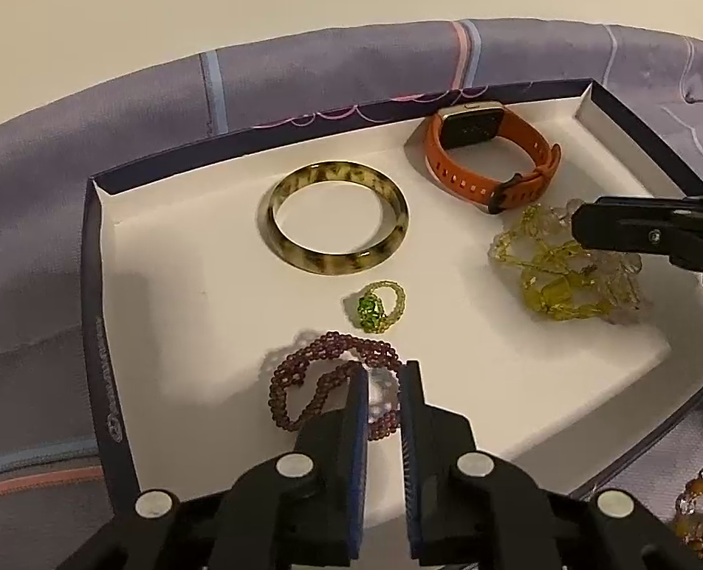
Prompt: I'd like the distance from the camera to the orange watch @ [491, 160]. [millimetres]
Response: 230

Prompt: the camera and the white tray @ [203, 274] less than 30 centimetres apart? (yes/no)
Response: Yes.

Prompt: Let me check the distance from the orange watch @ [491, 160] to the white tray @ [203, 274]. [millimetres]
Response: 159

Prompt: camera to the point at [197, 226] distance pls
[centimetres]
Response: 19.6

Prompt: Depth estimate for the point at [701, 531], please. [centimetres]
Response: 11.8

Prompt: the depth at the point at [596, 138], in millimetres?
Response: 255

